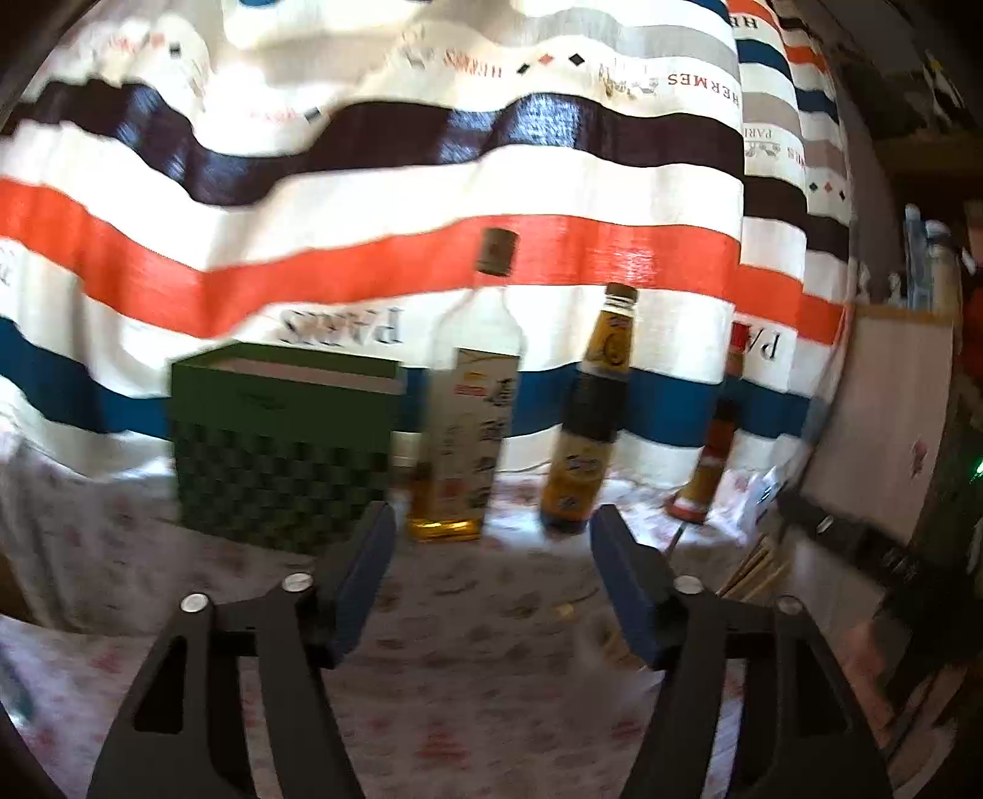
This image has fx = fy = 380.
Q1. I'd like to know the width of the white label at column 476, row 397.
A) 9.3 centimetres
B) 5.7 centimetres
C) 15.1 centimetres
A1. B

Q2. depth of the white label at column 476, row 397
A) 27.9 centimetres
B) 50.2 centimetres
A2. A

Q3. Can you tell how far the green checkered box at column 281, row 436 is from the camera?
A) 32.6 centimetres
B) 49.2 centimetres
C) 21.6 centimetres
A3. C

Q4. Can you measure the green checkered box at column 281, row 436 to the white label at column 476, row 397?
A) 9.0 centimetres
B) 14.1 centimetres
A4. B

